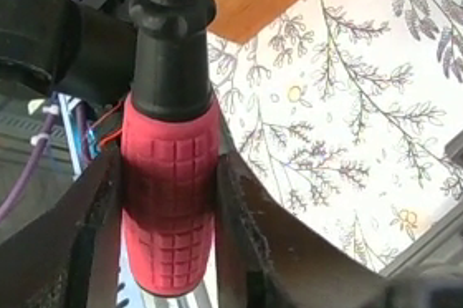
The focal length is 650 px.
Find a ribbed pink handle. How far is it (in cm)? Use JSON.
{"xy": [168, 191], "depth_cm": 12.0}
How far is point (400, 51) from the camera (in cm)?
32.3
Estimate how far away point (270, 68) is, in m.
0.381
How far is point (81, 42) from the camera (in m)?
0.413
